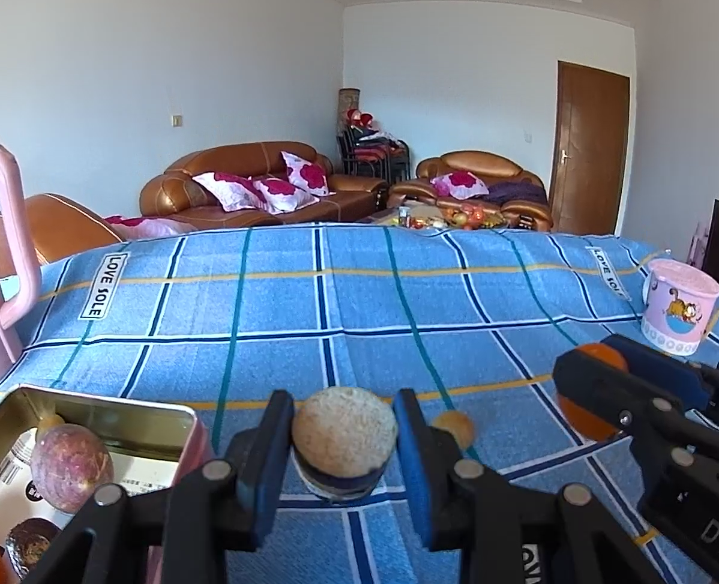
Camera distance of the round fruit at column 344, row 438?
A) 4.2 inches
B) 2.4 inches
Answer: A) 4.2 inches
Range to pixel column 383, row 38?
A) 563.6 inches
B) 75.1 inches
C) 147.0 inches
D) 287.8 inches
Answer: C) 147.0 inches
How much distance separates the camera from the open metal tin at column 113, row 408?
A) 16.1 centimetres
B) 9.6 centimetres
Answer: A) 16.1 centimetres
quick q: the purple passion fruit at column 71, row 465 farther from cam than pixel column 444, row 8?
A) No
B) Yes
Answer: A) No
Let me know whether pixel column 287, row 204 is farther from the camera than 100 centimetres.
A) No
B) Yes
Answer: B) Yes
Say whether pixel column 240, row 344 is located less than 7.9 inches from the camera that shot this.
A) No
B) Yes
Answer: A) No
